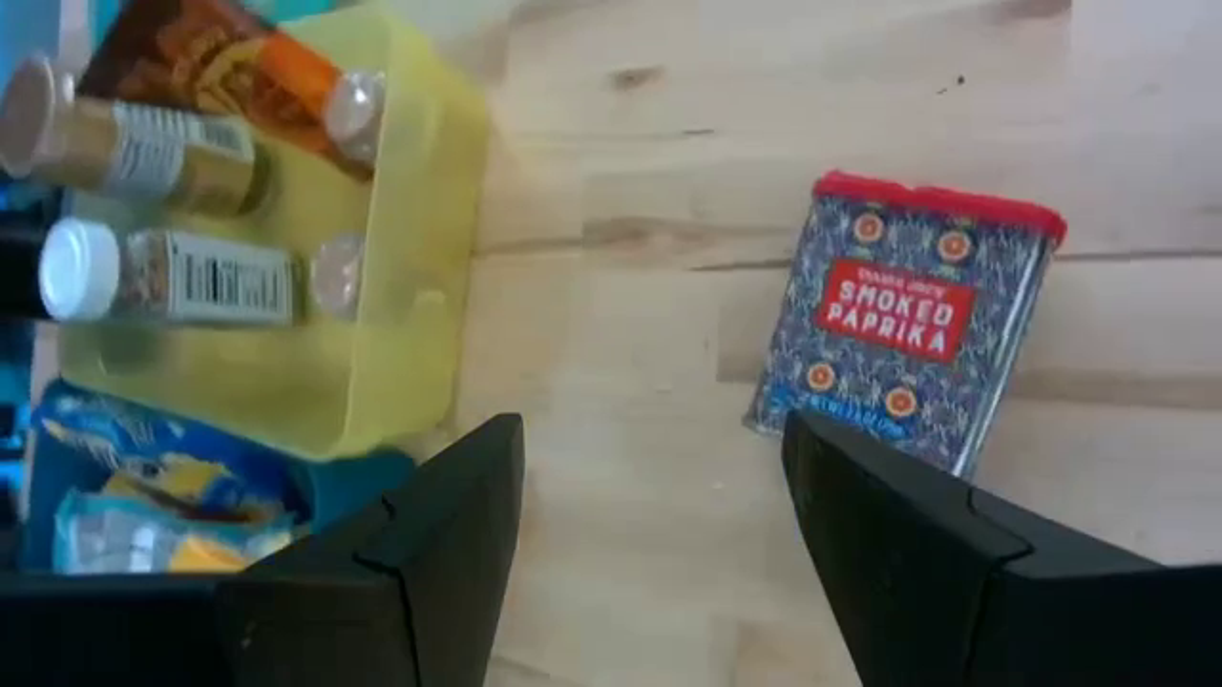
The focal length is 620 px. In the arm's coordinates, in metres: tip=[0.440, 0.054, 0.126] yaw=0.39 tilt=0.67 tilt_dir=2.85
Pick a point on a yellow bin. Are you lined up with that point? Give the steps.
Yellow bin: at (411, 344)
Going straight down, the gripper lands at: (798, 411)
Offset right in the image ≈ -0.166 m
Offset up in the image ≈ 0.022 m
Image right, in the arm's axes = (cos(yaw), sin(yaw)) = (cos(0.39), sin(0.39)) = (0.925, 0.380)
Image up, in the arm's axes = (-sin(yaw), cos(yaw)) = (-0.380, 0.925)
Move = offset right × image right + offset up × image up = -0.166 × (0.925, 0.380) + 0.022 × (-0.380, 0.925) = (-0.162, -0.043) m
Goal = tip + move = (0.440, 0.054) + (-0.162, -0.043) = (0.278, 0.011) m
Length of the move = √((-0.162)² + (-0.043)²) = 0.168 m
Lined up (within 0.02 m)? 0.168 ≥ 0.02, so no
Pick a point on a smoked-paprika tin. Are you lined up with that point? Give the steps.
Smoked-paprika tin: at (907, 325)
Going straight down, the gripper lands at: (798, 411)
Offset right in the image ≈ 0.030 m
Offset up in the image ≈ 0.025 m
Image right, in the arm's axes = (cos(yaw), sin(yaw)) = (cos(0.39), sin(0.39)) = (0.925, 0.380)
Image up, in the arm's axes = (-sin(yaw), cos(yaw)) = (-0.380, 0.925)
Move = offset right × image right + offset up × image up = 0.030 × (0.925, 0.380) + 0.025 × (-0.380, 0.925) = (0.018, 0.035) m
Goal = tip + move = (0.440, 0.054) + (0.018, 0.035) = (0.458, 0.089) m
Length of the move = √(0.018² + 0.035²) = 0.039 m
Lined up (within 0.02 m)? 0.039 ≥ 0.02, so no
